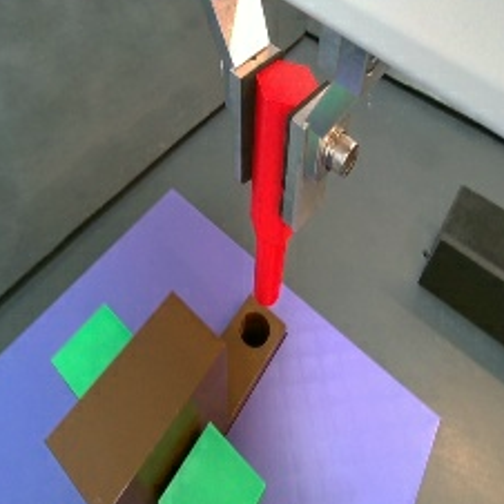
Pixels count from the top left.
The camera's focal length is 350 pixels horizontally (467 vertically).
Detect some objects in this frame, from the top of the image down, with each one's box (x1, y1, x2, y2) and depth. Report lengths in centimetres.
- brown block: [223, 297, 285, 424]; 24.5 cm
- green block: [51, 306, 132, 397]; 16.0 cm

